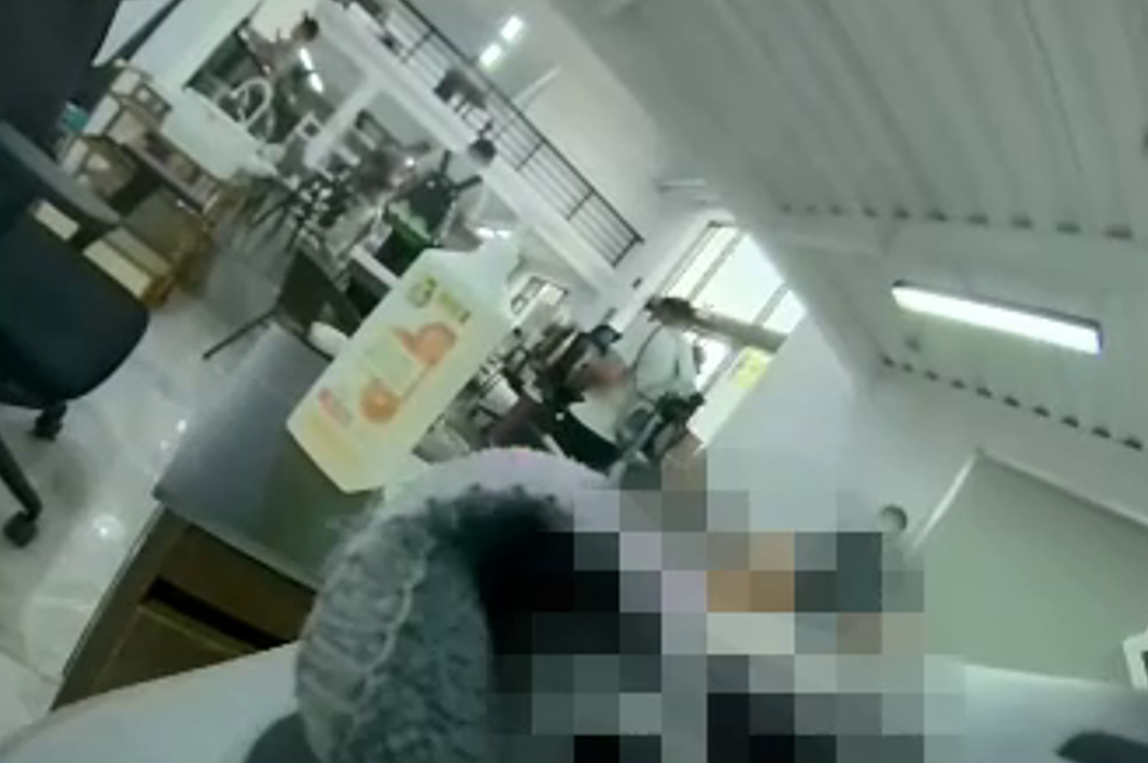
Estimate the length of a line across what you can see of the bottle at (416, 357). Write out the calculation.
Physical size ≈ 10.0 cm
Opposite edges: (369, 322), (456, 387)
Apparent size = √((456 − 369)² + (387 − 322)²) = 109 px
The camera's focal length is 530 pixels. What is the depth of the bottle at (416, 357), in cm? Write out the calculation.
Depth = focal length × physical size / apparent size = 530 × 10.0 / 109 = 48.6 cm
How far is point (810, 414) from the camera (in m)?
4.86
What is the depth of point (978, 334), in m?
3.07
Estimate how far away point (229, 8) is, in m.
2.22
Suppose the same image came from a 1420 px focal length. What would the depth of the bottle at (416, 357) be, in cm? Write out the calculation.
Depth = focal length × physical size / apparent size = 1420 × 10.0 / 109 = 130.3 cm
